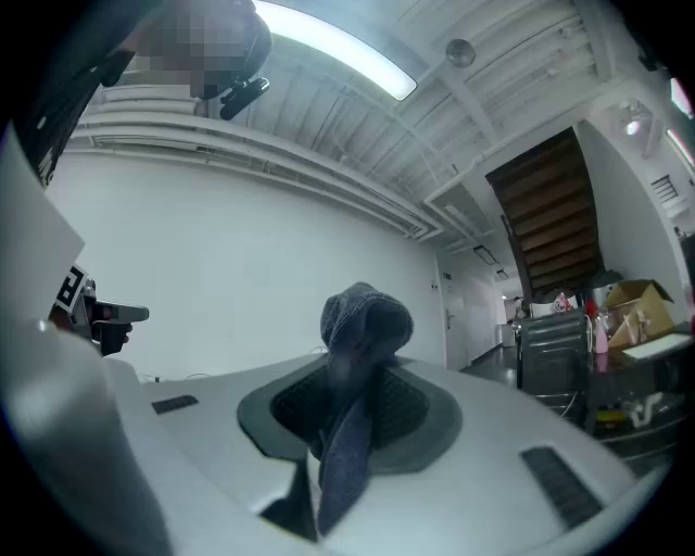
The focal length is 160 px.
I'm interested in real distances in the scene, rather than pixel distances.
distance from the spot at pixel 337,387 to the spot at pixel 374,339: 0.037 m
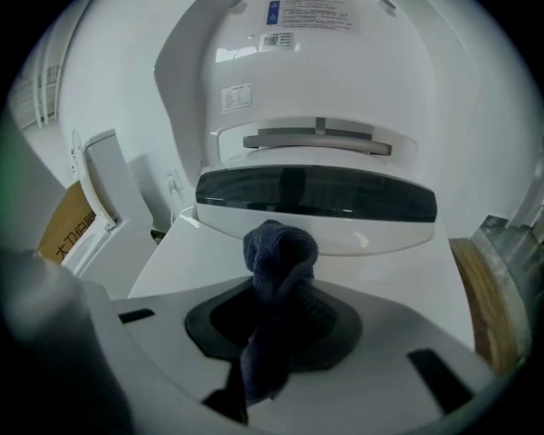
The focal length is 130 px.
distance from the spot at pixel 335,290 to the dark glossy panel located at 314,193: 0.083 m
